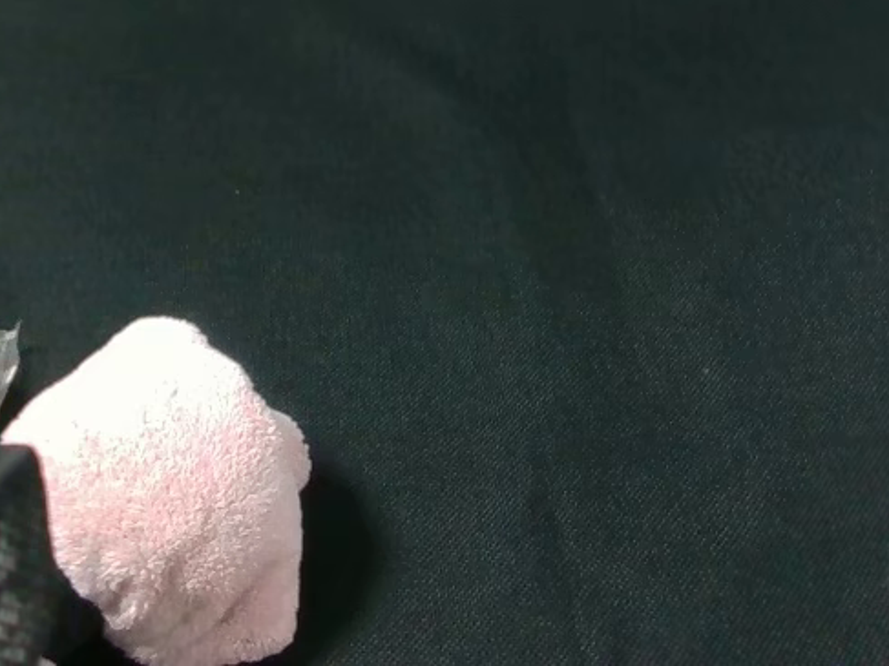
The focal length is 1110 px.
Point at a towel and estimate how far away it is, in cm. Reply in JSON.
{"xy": [174, 475], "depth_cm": 34.5}
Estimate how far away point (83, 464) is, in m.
0.340
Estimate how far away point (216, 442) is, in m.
0.354
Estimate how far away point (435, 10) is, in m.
0.636
